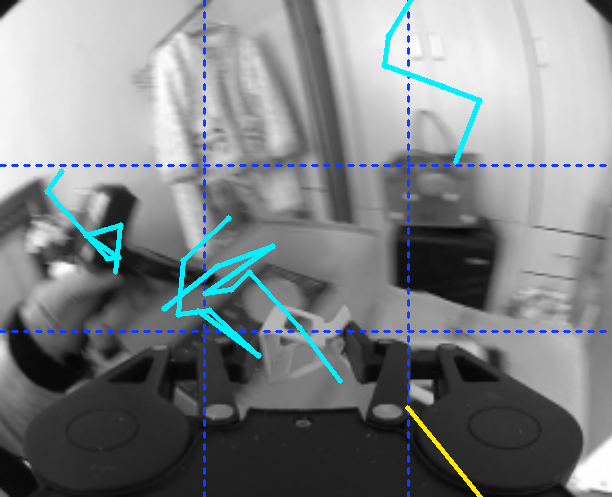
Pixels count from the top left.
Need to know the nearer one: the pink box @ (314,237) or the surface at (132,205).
The surface at (132,205)

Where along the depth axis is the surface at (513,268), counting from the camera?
About 86.7 centimetres

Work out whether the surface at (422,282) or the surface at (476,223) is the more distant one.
The surface at (422,282)

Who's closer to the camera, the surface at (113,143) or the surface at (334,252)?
The surface at (334,252)

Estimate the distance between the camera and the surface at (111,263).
About 23.3 centimetres

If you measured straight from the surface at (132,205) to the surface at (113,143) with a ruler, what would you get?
About 135.7 centimetres

